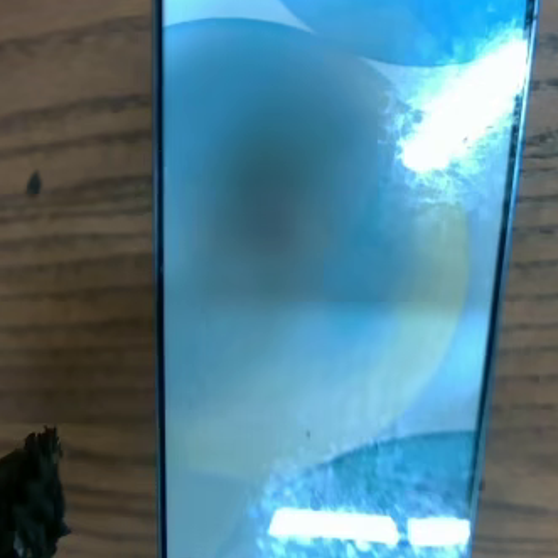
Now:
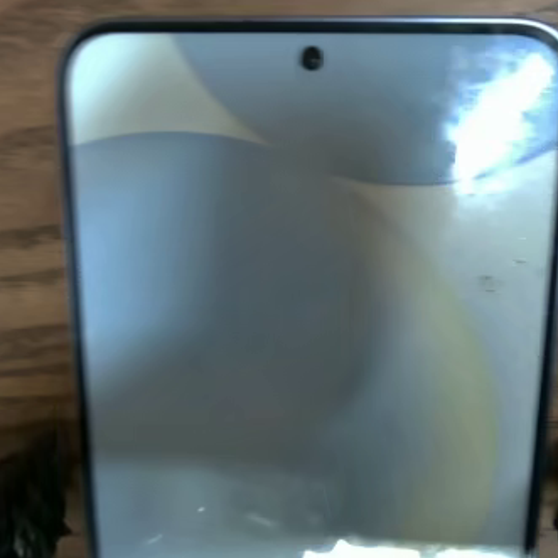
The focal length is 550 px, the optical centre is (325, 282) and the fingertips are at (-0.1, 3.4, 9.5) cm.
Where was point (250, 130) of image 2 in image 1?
[300, 20]
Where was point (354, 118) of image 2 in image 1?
[378, 13]
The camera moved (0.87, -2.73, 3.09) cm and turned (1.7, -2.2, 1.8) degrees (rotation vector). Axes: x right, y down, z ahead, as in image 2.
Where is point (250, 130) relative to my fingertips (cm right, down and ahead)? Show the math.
Match in image 1: (300, 20)
Lens distortion: small
With the camera's turn undone = (300, 20) rotated by (-1.7, 2.2, -1.8) degrees = (313, 41)
Disparity in y = 41 - 130 = -89 px
Pixels from centre = 41 - 282 = -241 px
Depth = (focal length · move down - pixels from centre · move ahead) / disparity = (550 · (-2.73) - (-241) · 3.09) / (-89) = (-1501.5 - (-744.69)) / (-89) = -756.81 / (-89) = 8.5 cm
Right of the camera = (x - centre x) · depth / focal length = (250 - 325) · 8.5 / 550 = -1.2 cm
Down from the camera = (y - centre y) · depth / focal length = (130 - 282) · 8.5 / 550 = -2.3 cm
Offset = (right, down, depth) - fingertips = (-1.2, -2.3, 8.5) - (-0.1, 3.4, 9.5) = (-1.1, -5.7, -1.0) cm
Between the fingers? no
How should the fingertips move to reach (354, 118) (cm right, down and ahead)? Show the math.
Match in image 1: (378, 13)
Lens distortion: small
With the camera's turn undone = (378, 13) rotated by (-1.7, 2.2, -1.8) degrees = (390, 30)
Disparity in y = 30 - 118 = -88 px
Pixels from centre = 30 - 282 = -252 px
Depth = (focal length · move down - pixels from centre · move ahead) / disparity = (550 · (-2.73) - (-252) · 3.09) / (-88) = (-1501.5 - (-778.68)) / (-88) = -722.82 / (-88) = 8.2 cm
Right of the camera = (x - centre x) · depth / focal length = (354 - 325) · 8.2 / 550 = 0.4 cm
Down from the camera = (y - centre y) · depth / focal length = (118 - 282) · 8.2 / 550 = -2.4 cm
Offset = (right, down, depth) - fingertips = (0.4, -2.4, 8.2) - (-0.1, 3.4, 9.5) = (0.5, -5.8, -1.3) cm
Between the fingers? no
